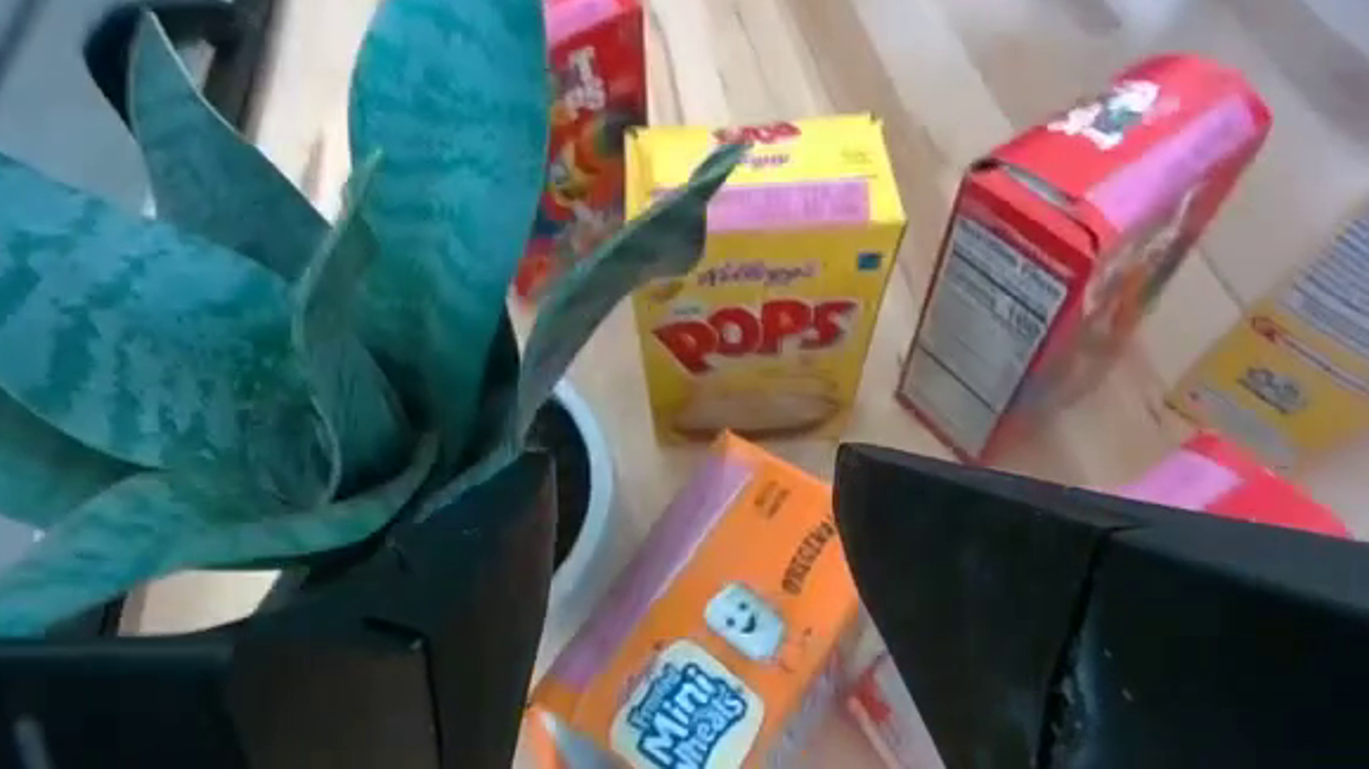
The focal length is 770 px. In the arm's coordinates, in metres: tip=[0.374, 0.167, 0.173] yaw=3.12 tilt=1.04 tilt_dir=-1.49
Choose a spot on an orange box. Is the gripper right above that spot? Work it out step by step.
Orange box: at (710, 625)
Going straight down, the gripper lands at: (721, 620)
Gap right in the image ≈ -0.002 m
Gap up in the image ≈ -0.001 m
Image right, in the arm's axes = (cos(yaw), sin(yaw)) = (cos(3.12), sin(3.12)) = (-1.000, 0.022)
Image up, in the arm's axes = (-sin(yaw), cos(yaw)) = (-0.022, -1.000)
Move = gap right * image right + gap up * image up = -0.002 * (-1.000, 0.022) + (-0.001) * (-0.022, -1.000) = (0.002, 0.001) m
Goal = tip + move = (0.374, 0.167) + (0.002, 0.001) = (0.376, 0.168) m
Distance to move = sqrt(0.002^2 + 0.001^2) = 0.002 m
Lined up (within 0.02 m)? 0.002 < 0.02, so yes
